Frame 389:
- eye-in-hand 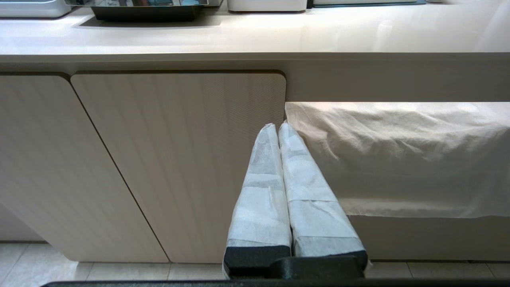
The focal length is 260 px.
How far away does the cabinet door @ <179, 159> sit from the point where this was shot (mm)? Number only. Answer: 630
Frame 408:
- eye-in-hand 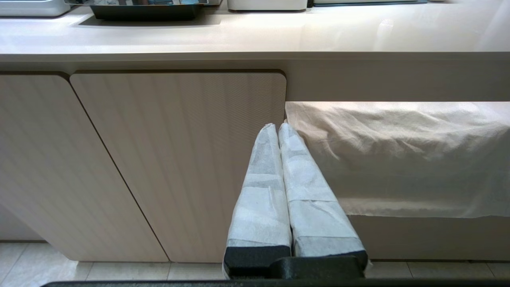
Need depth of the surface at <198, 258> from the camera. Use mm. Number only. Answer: 1031
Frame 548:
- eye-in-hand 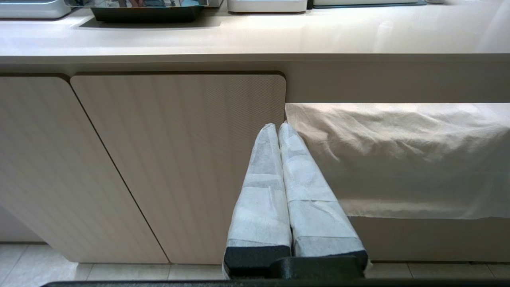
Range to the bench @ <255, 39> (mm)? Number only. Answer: 500
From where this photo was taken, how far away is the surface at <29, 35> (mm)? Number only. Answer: 527
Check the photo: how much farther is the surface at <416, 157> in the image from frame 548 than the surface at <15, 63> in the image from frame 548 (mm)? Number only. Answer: 301
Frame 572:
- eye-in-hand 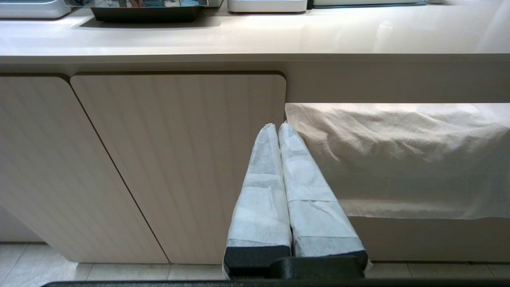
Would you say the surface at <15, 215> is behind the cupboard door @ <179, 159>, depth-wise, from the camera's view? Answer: Yes
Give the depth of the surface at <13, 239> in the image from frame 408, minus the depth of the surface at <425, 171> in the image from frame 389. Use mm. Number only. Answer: 400
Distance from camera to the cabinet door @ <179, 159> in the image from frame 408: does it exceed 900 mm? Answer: No
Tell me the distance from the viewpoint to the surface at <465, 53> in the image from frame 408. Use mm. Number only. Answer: 449
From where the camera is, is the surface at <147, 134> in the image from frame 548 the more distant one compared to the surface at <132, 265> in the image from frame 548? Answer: No
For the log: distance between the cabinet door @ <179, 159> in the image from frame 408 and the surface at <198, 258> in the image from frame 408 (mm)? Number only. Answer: 578
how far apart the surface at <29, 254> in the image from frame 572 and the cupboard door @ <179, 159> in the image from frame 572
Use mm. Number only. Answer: 1071
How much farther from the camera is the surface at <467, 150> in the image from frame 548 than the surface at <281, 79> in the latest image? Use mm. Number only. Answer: 283
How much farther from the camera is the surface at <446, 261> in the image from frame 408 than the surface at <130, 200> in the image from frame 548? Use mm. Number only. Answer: 317
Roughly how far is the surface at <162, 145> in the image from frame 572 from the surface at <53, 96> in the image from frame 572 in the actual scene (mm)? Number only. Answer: 229
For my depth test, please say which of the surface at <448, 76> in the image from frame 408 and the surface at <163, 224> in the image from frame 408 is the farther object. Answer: surface at <163, 224> in the image from frame 408
